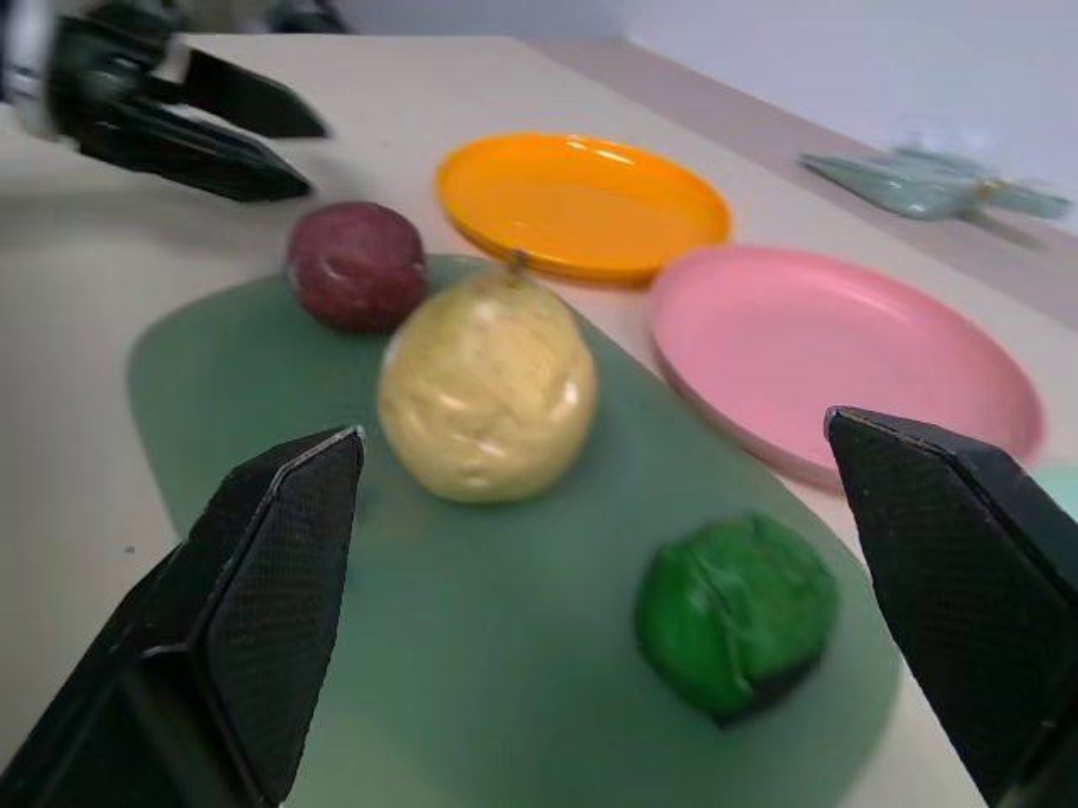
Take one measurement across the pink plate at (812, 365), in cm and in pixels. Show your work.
Real span ~ 18.2 cm
Opposite edges: (651, 305), (1035, 448)
Span in the image = sqrt((1035 - 651)**2 + (448 - 305)**2) = 410 px
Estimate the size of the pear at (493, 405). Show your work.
Real span ~ 7.2 cm
Opposite edges: (438, 294), (537, 492)
Span in the image = sqrt((537 - 438)**2 + (492 - 294)**2) = 221 px
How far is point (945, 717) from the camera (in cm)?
7.4
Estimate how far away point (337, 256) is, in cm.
27.9
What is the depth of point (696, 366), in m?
0.326
